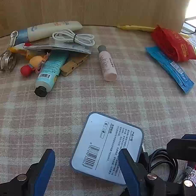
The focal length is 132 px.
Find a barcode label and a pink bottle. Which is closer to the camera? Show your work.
Barcode label: at (91, 156), depth ~ 12.7 cm
Pink bottle: at (107, 64), depth ~ 18.1 cm
Comparison: 12.7 < 18.1
Closer to the camera: barcode label
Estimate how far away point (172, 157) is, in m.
0.099
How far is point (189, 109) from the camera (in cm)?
18.6
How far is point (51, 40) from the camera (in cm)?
21.2
